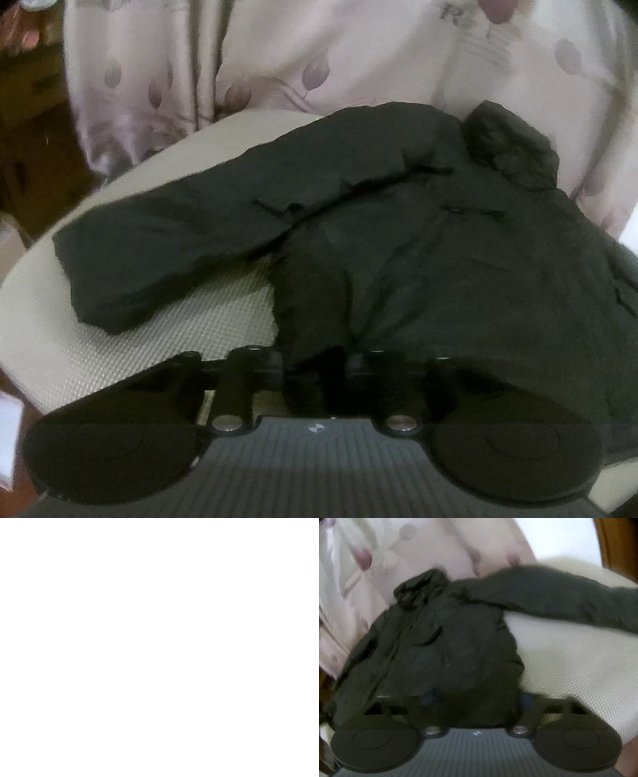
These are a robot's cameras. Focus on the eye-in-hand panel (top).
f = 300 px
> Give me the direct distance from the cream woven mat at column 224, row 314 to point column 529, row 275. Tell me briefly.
Estimated: 25.4 centimeters.
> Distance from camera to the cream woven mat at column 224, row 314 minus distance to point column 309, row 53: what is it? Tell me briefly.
Just about -30.8 centimeters.
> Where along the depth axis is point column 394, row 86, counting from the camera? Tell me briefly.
Roughly 50.6 centimeters.
